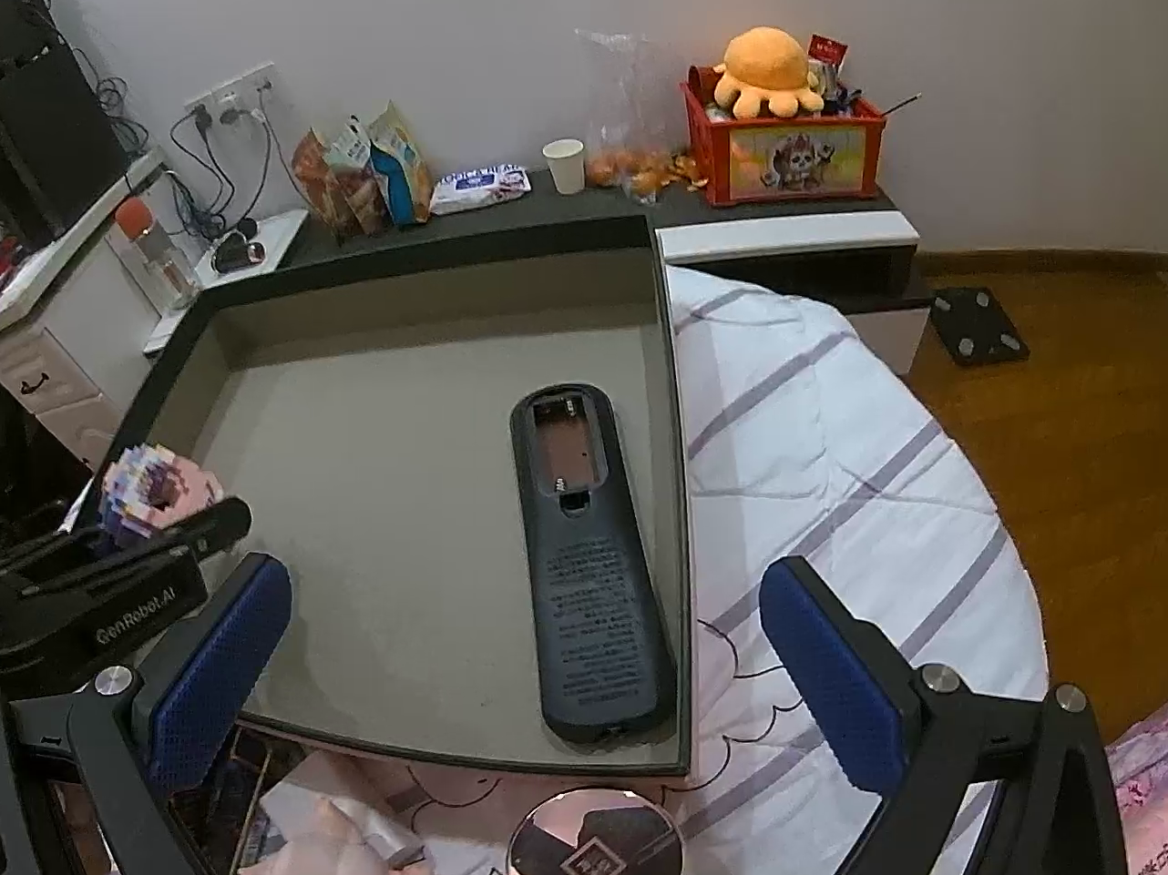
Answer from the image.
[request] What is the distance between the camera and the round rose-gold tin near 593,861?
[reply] 10.6 cm.
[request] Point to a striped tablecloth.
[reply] 833,434
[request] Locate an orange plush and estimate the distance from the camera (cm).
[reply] 768,69, 72.3 cm
